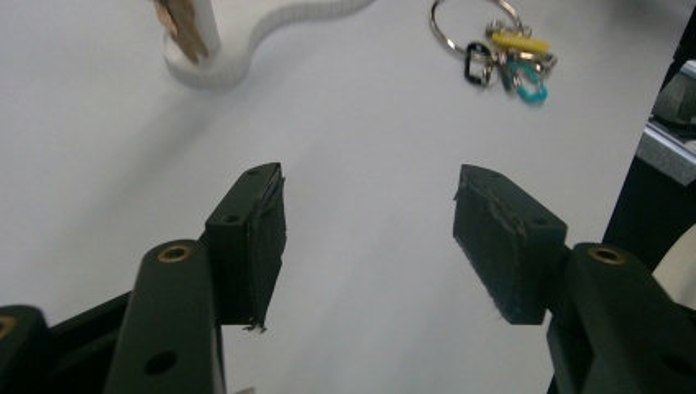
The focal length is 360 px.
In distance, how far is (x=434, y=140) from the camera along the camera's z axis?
0.261m

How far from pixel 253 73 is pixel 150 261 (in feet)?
0.710

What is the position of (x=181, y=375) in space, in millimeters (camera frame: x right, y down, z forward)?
(-23, 24, 48)

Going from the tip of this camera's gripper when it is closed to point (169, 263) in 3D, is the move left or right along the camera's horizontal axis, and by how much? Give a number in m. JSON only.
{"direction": "left", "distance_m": 0.040}

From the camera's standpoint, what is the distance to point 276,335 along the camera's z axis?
0.196m

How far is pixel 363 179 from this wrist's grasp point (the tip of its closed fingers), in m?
0.133

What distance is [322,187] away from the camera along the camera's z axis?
23.4 cm

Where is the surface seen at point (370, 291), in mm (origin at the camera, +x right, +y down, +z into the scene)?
(13, 56, 213)

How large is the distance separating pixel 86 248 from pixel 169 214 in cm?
4.6

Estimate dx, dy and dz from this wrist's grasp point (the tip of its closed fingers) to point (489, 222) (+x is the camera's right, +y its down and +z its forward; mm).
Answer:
(32, 11, -16)

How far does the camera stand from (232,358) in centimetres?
18.9

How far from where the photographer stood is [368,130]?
0.838 ft

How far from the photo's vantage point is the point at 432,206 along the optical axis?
0.241 m

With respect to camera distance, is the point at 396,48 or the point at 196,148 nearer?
the point at 196,148

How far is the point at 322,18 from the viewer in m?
0.289

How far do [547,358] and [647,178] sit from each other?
29.5cm

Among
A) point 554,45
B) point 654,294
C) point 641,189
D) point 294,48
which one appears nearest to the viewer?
point 654,294

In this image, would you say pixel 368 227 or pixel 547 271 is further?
pixel 368 227

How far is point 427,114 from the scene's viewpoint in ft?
0.882

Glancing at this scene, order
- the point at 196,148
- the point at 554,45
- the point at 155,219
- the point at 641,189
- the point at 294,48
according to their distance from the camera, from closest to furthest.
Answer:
the point at 155,219 < the point at 196,148 < the point at 294,48 < the point at 554,45 < the point at 641,189

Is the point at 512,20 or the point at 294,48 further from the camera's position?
the point at 512,20

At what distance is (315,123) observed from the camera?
9.88 inches

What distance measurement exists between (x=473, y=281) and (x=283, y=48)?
0.709 feet

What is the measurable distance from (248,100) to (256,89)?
0.037 feet

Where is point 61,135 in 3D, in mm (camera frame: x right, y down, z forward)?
(-178, -39, 220)

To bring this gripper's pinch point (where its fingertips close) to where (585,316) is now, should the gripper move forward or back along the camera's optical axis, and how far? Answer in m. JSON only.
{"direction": "back", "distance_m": 0.043}

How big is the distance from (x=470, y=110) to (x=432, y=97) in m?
0.031
